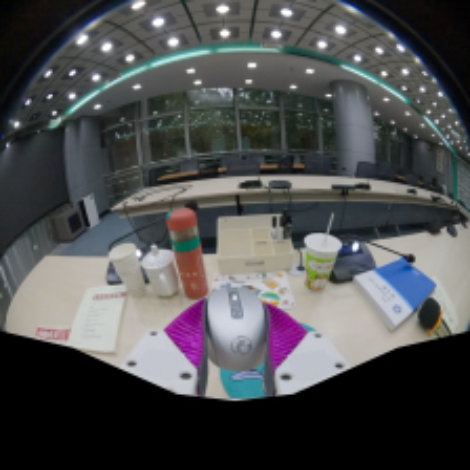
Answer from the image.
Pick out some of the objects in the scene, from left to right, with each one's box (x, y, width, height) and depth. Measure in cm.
1. cream notebook: [67, 285, 59, 67]; 32.1 cm
2. white paper cup: [109, 243, 36, 53]; 39.6 cm
3. white lidded mug: [141, 245, 37, 51]; 39.9 cm
4. red thermos bottle: [166, 208, 42, 92]; 36.3 cm
5. colorful patterned paper: [212, 271, 84, 37]; 46.9 cm
6. beige desk organizer: [216, 214, 78, 61]; 54.9 cm
7. teal mouse pad: [220, 323, 95, 76]; 23.2 cm
8. white paper cup: [304, 233, 38, 59]; 36.8 cm

